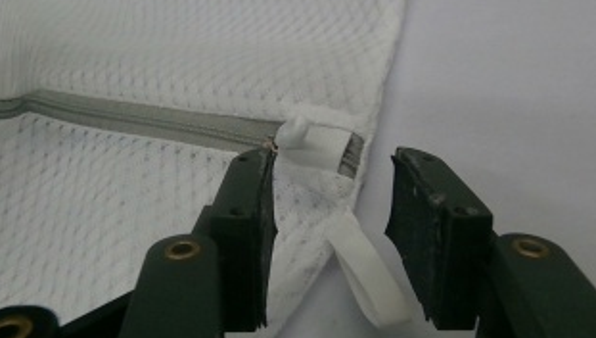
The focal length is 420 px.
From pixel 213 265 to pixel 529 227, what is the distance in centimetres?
9.3

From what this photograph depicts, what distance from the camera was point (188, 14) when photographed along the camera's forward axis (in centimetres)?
22.1

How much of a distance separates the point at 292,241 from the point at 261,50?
0.339 feet

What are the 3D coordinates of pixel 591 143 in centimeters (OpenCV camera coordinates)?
(8.9, -0.8, 12.3)

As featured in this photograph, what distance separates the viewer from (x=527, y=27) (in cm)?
15.5

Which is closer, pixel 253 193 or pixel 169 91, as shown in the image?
pixel 253 193

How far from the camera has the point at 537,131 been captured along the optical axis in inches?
5.14

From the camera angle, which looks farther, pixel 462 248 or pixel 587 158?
pixel 587 158

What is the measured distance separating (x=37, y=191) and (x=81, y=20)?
121mm

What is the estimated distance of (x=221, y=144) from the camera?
0.163 meters

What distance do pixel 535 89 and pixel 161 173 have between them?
139mm

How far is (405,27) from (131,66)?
13.0cm

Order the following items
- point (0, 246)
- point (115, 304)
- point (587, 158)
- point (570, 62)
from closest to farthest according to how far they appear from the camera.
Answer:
point (115, 304) < point (587, 158) < point (570, 62) < point (0, 246)

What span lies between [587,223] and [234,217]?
0.323 feet

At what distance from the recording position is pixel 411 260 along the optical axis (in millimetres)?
89

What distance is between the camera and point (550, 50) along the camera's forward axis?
146 mm

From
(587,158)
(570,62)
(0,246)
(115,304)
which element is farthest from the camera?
(0,246)

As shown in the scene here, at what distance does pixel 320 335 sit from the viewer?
115mm

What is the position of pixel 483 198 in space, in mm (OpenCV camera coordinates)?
(56, 9, 124)

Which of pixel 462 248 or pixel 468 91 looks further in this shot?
pixel 468 91

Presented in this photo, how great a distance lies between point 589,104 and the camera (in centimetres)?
13.1

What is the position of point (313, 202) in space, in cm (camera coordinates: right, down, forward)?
(0.5, 1.0, 12.5)

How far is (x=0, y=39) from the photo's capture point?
0.254 metres
